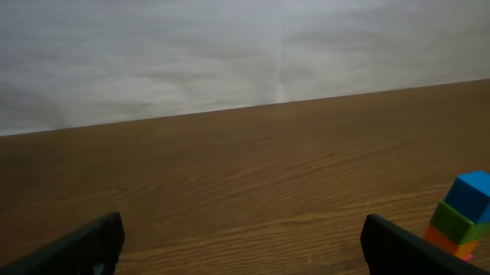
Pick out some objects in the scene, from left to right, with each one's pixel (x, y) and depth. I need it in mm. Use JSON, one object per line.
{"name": "orange cube", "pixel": [434, 236], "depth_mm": 231}
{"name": "green cube", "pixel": [458, 228], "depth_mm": 207}
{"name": "blue cube", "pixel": [469, 194], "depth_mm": 201}

